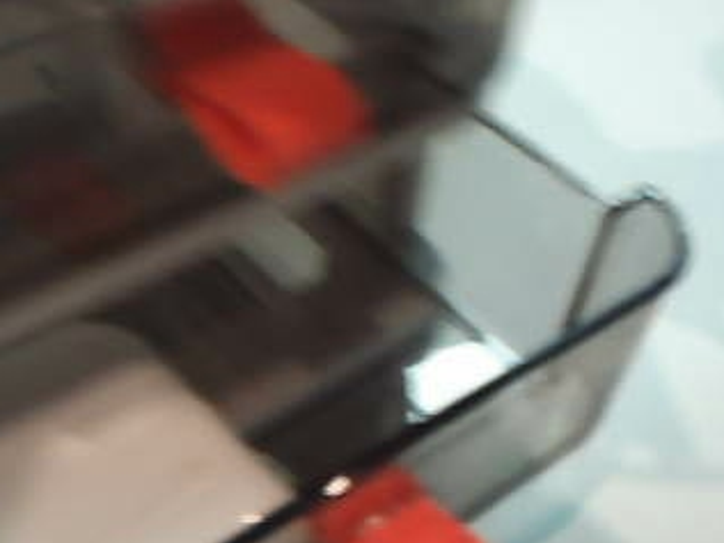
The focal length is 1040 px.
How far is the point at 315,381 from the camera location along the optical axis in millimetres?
188

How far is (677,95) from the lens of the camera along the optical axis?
1.220ft

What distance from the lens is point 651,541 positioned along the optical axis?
23.5cm

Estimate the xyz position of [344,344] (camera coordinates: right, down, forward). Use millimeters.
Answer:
(-3, 14, 194)

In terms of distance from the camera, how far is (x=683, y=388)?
27.0 centimetres

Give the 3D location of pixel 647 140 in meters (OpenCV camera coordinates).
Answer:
(0.093, -0.042, 0.350)

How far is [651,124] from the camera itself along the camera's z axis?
0.36 meters

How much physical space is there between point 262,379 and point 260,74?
0.238ft

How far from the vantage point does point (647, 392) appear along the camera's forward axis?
26.7 cm

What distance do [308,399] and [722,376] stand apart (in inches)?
5.32

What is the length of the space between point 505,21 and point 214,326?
71 mm

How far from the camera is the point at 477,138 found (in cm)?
20.4

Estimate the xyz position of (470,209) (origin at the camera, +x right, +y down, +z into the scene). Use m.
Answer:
(0.022, -0.013, 0.214)

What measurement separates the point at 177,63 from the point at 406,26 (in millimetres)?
39

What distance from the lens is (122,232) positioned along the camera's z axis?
130 millimetres

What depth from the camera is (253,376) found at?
0.18m

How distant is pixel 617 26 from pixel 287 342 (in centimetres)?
26.1
